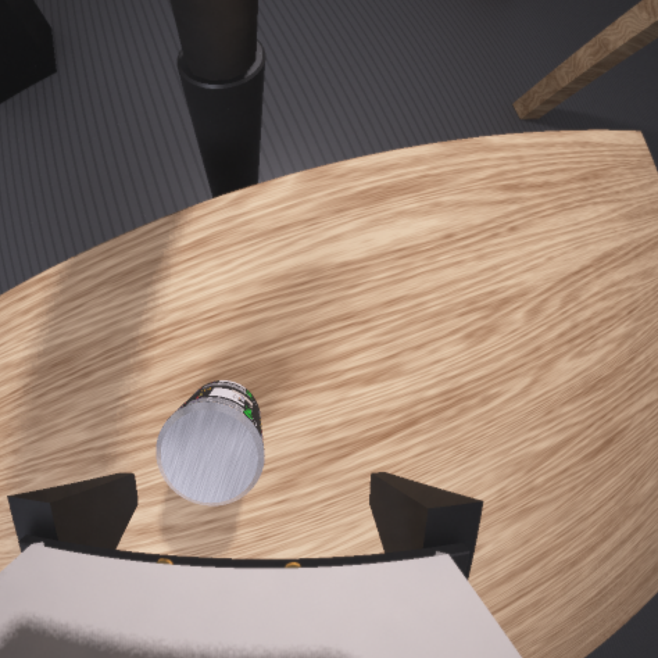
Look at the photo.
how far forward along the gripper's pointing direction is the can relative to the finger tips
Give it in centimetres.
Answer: 5 centimeters
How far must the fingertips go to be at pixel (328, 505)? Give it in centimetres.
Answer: 21 centimeters
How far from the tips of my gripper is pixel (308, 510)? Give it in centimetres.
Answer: 21 centimeters
